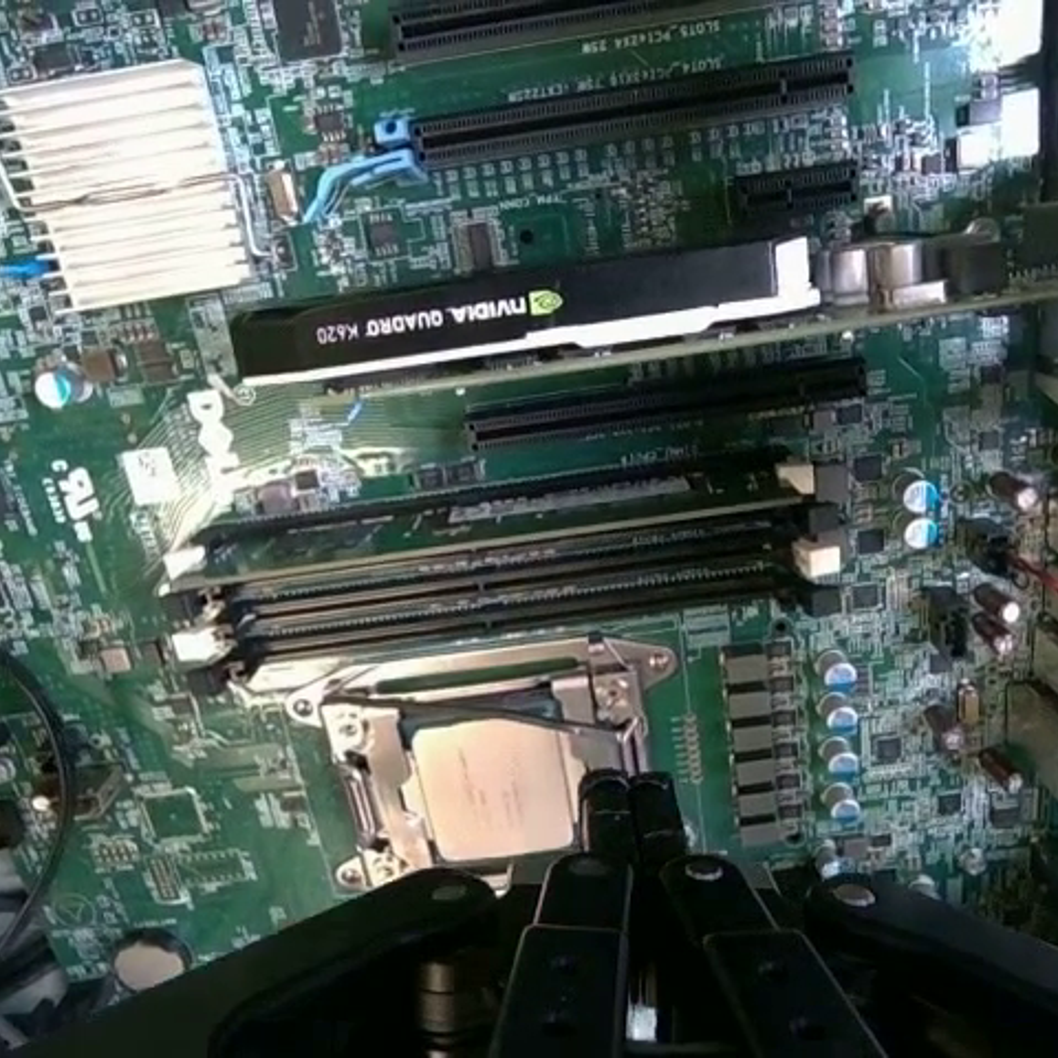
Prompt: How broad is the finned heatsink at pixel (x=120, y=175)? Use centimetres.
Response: The finned heatsink at pixel (x=120, y=175) measures 4.6 cm across.

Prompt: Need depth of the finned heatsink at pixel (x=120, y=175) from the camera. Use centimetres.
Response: The finned heatsink at pixel (x=120, y=175) sits 17.8 cm from the camera.

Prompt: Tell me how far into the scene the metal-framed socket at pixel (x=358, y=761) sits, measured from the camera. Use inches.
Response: The z-distance from the camera to the metal-framed socket at pixel (x=358, y=761) is 9.3 in.

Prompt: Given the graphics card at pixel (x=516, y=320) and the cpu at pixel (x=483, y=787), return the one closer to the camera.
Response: Looking at the graphics card at pixel (x=516, y=320) and the cpu at pixel (x=483, y=787), the camera sits closer to the graphics card.

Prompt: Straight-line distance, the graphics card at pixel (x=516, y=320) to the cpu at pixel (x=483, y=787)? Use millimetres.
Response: Between the graphics card at pixel (x=516, y=320) and the cpu at pixel (x=483, y=787), the distance is 143 mm.

